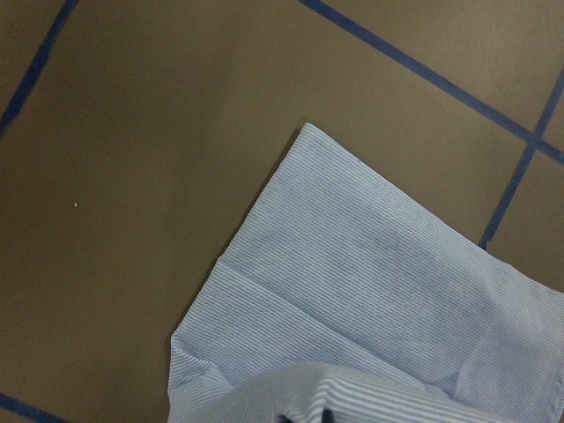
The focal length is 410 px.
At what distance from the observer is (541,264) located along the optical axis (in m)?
0.376

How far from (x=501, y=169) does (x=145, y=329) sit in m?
0.338

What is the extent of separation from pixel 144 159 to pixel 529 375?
0.388 m

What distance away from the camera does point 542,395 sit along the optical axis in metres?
0.374

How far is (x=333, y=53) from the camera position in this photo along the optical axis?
0.346m

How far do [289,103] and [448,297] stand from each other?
0.215 metres

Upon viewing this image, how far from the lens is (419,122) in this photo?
0.357 m

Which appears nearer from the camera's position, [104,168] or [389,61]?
[104,168]

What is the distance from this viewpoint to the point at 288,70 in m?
0.342

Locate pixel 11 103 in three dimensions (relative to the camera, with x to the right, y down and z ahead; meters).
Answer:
(-0.209, -0.085, 0.313)

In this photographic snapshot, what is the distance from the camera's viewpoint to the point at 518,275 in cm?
36.9

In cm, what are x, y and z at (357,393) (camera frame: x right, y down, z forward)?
(2.5, 6.1, 13.9)

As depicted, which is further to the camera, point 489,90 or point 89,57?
point 489,90

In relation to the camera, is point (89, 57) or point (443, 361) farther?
point (443, 361)

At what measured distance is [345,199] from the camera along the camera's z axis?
0.349 metres

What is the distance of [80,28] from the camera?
0.319 metres

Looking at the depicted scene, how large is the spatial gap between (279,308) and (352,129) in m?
0.163

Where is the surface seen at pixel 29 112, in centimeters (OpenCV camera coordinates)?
(-19.6, -7.9, 31.6)

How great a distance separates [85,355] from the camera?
0.326 metres

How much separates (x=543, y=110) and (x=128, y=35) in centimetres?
36.6

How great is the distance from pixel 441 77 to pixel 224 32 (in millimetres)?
190
